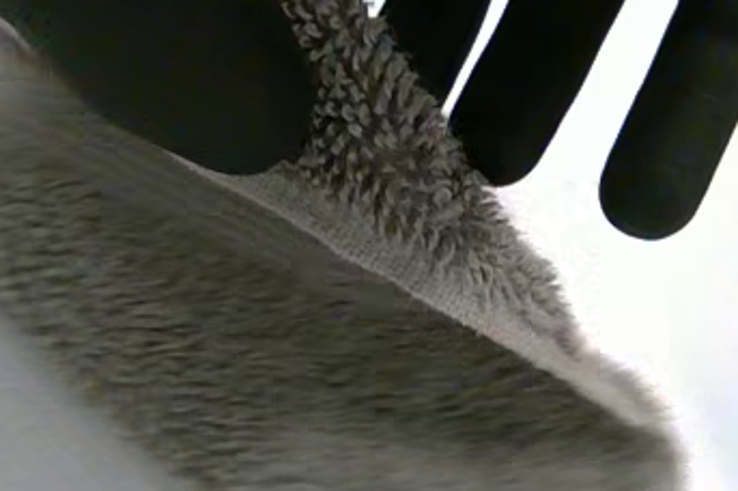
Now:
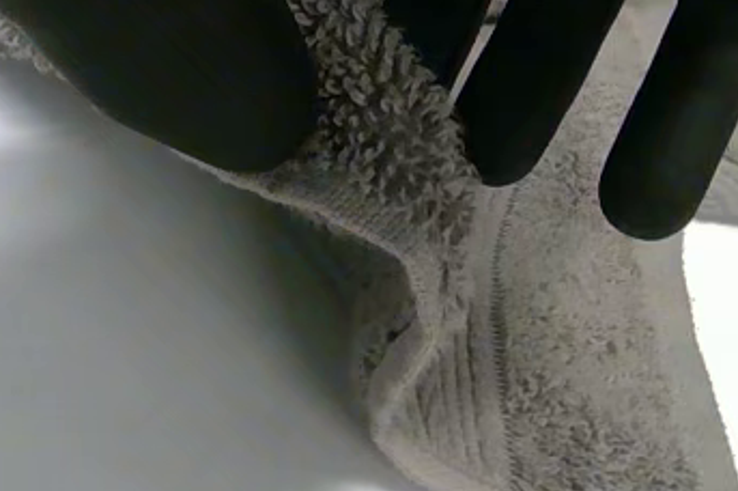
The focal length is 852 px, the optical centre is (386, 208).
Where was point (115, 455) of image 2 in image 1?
out of view
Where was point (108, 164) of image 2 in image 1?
out of view
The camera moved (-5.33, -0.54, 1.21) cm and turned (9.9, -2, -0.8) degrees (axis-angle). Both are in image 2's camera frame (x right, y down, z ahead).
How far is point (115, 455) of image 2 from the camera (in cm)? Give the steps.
Match in image 1: out of view, so can't triangulate
Depth: about 12.0 cm
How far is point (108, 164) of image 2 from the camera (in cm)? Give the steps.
Match in image 1: out of view, so can't triangulate
Depth: about 14.6 cm
